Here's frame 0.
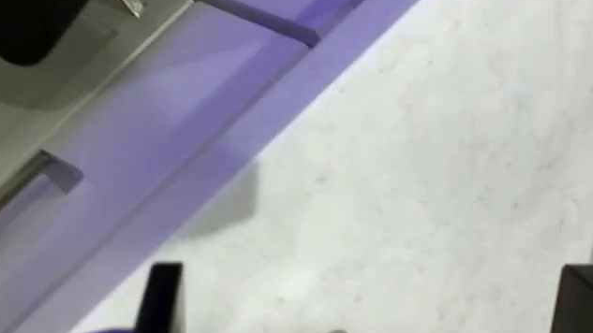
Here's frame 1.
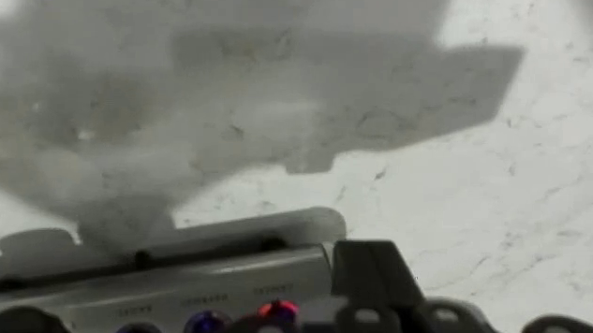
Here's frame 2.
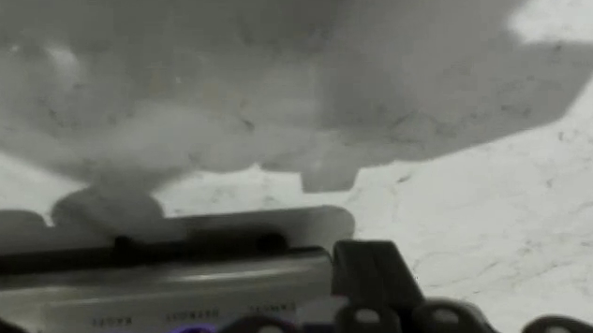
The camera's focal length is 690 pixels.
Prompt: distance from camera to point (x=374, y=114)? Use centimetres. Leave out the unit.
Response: 19.0

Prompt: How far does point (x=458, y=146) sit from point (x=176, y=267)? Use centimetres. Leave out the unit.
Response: 9.3

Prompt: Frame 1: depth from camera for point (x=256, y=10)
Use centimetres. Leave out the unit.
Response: 18.7

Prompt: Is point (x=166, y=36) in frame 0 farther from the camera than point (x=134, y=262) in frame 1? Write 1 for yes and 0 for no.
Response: 1

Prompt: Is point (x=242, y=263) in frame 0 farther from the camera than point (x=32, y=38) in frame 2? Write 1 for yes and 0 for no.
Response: 1

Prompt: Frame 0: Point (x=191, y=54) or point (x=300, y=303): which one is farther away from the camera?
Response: point (x=191, y=54)

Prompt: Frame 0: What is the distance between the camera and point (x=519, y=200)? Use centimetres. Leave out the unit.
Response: 48.2

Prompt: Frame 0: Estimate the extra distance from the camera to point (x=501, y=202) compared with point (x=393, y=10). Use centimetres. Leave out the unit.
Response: 10.8

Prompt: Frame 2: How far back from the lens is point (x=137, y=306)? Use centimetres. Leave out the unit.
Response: 19.4

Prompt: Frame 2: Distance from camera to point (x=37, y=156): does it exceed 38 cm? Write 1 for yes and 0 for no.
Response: 0

